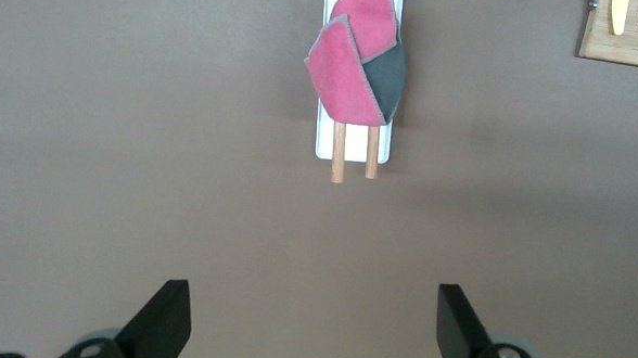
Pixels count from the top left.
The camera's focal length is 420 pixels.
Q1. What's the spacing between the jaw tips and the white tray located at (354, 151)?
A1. 42.8 centimetres

